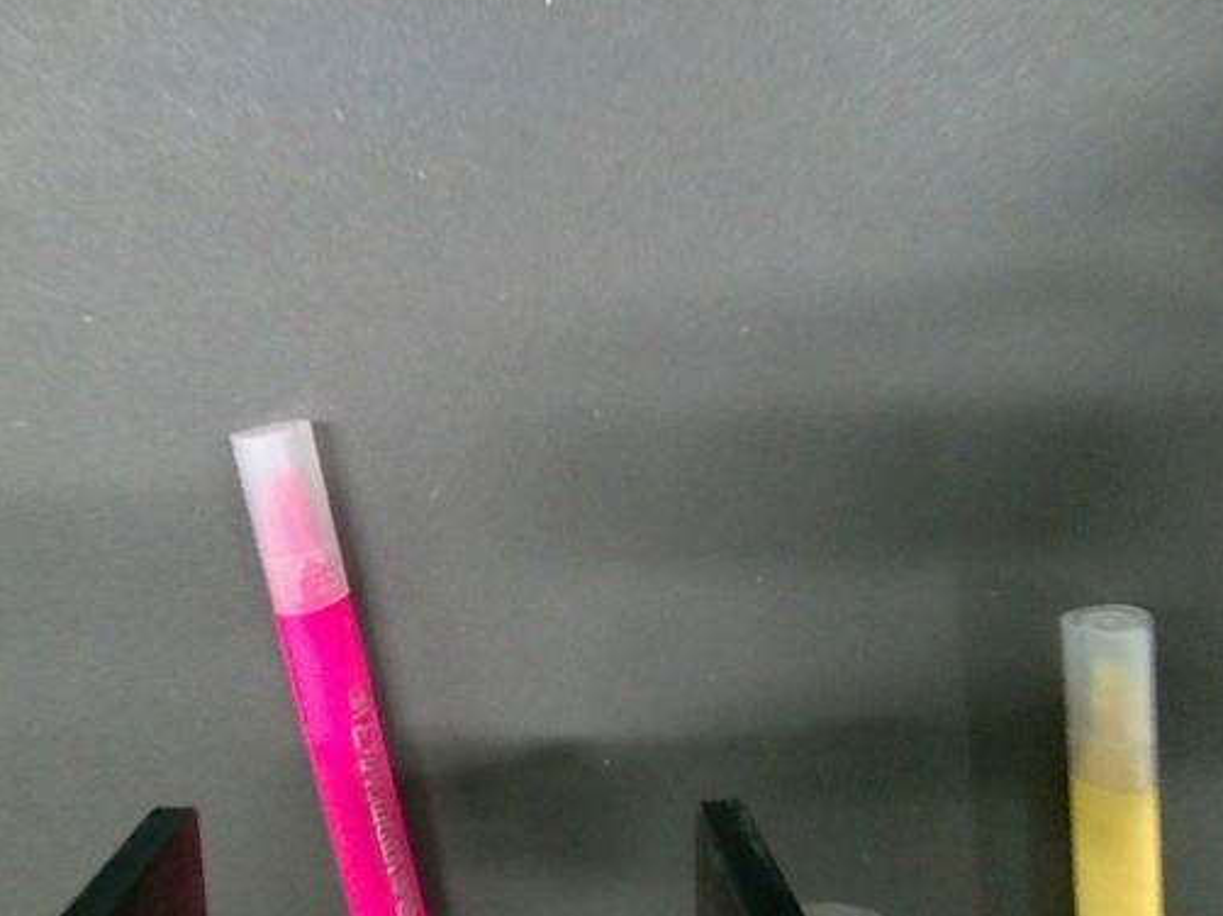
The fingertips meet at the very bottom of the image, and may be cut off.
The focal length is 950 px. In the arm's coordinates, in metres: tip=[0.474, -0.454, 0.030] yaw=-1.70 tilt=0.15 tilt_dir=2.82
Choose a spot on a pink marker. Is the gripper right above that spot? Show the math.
Pink marker: pixel (278, 464)
Where the gripper would land: (468, 764)
Error right in the image ≈ -0.035 m
Error up in the image ≈ 0.066 m
Image right, in the arm's axes = (cos(yaw), sin(yaw)) = (cos(-1.70), sin(-1.70)) = (-0.129, -0.992)
Image up, in the arm's axes = (-sin(yaw), cos(yaw)) = (0.992, -0.129)
Move = error right * image right + error up * image up = -0.035 * (-0.129, -0.992) + 0.066 * (0.992, -0.129) = (0.070, 0.026) m
New position = tip + move = (0.474, -0.454) + (0.070, 0.026) = (0.544, -0.428) m
Distance to move = sqrt(0.070^2 + 0.026^2) = 0.075 m
Lined up (within 0.02 m)? 0.075 >= 0.02, so no
